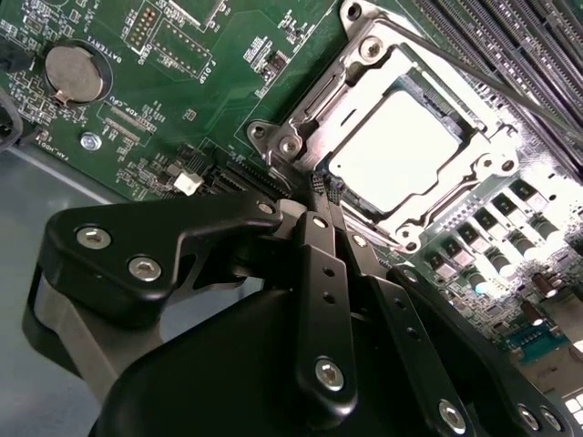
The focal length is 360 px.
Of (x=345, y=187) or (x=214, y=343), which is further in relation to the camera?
(x=345, y=187)

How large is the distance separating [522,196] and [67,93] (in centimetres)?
19.4

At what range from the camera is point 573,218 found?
0.570 feet

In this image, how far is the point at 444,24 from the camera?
12.6 cm

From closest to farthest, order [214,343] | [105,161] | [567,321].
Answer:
1. [214,343]
2. [105,161]
3. [567,321]

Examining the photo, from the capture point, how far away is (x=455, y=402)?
0.069 meters

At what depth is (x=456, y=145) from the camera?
0.145 m

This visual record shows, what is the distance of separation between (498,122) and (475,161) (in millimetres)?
18

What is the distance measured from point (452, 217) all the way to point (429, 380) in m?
0.116

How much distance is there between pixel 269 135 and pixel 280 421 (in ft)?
0.364

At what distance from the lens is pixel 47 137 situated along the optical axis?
148 millimetres

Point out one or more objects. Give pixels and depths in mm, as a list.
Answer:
- cpu cover (319, 101): 136 mm
- round coin battery (76, 75): 130 mm

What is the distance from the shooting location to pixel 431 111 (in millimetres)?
141

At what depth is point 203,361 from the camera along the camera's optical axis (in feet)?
0.213

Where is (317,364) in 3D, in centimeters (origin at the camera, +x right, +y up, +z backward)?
(0.5, -2.7, -6.5)

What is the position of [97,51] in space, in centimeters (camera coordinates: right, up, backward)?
(-7.1, 6.0, -13.0)

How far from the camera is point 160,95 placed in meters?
0.140
